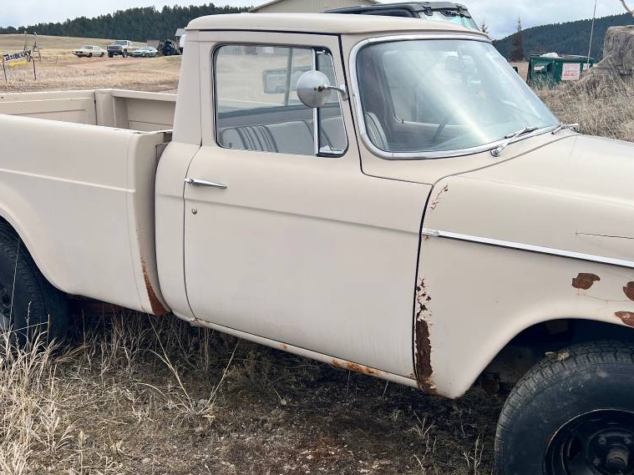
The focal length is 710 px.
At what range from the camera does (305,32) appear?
3057mm

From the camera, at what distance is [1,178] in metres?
3.84

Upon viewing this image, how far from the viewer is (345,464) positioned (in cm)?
315

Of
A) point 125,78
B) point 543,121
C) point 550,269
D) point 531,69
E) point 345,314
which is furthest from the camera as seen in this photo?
point 125,78

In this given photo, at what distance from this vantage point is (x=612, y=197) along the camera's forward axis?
2.38 meters

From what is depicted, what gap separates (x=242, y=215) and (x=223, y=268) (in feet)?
0.87

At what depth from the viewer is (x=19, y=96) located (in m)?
5.01

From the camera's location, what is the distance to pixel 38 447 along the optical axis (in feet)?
11.0

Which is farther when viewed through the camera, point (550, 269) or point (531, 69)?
point (531, 69)

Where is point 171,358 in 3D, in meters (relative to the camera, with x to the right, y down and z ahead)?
(-0.83, 0.69, 4.14)

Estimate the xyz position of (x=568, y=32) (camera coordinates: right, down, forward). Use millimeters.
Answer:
(26506, -21664, 74140)

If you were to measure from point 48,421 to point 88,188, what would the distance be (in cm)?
112

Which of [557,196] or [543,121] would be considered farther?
[543,121]

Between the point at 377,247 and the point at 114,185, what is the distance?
4.56 ft

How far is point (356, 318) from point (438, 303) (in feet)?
1.22

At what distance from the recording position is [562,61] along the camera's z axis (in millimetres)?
19186

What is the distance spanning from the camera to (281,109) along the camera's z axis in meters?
3.27

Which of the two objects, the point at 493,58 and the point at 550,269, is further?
the point at 493,58

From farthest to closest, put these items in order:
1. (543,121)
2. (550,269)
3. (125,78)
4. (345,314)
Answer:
1. (125,78)
2. (543,121)
3. (345,314)
4. (550,269)

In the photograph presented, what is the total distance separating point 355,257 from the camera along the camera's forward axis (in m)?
2.77

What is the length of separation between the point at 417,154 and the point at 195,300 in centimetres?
126

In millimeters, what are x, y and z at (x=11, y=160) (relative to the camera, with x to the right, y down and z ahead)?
(-1551, -389, 3783)

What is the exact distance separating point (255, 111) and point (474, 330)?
1.45 metres
